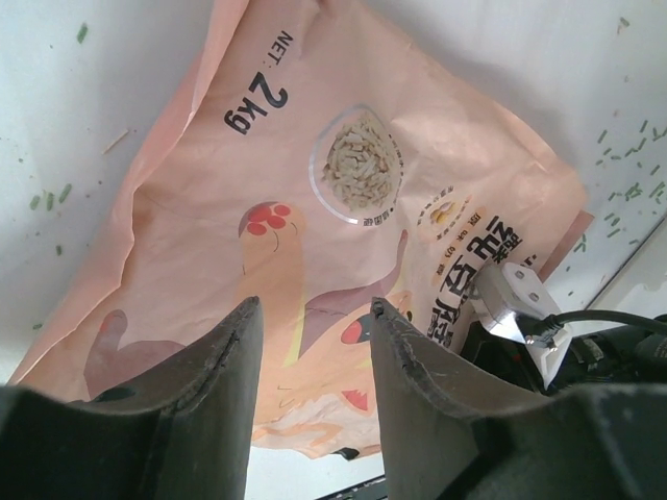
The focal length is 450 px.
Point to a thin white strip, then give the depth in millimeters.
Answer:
(651, 250), 415 millimeters

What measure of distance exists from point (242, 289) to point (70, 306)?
78 millimetres

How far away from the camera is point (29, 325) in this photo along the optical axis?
0.22m

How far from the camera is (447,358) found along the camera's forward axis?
0.304ft

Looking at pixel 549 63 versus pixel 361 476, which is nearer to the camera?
pixel 549 63

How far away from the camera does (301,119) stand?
202mm

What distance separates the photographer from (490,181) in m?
0.24

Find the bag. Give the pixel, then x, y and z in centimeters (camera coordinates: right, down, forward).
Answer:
(314, 177), at (-0.9, -3.4, 20.9)

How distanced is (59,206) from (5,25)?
0.07 metres

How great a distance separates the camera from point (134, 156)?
7.82 inches

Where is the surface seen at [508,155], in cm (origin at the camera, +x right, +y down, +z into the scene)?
(9.1, -4.9, 23.6)

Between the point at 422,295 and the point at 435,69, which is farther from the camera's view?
the point at 422,295

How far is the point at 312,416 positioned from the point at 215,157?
0.522 ft

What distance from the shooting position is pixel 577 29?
25.8 cm

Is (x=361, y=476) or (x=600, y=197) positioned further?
(x=361, y=476)

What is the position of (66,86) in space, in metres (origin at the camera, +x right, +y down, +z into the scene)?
(-0.108, -0.066, 0.176)

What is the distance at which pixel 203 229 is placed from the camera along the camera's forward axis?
205mm

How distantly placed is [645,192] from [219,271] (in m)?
0.35

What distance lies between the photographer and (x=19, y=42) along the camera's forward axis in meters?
0.16
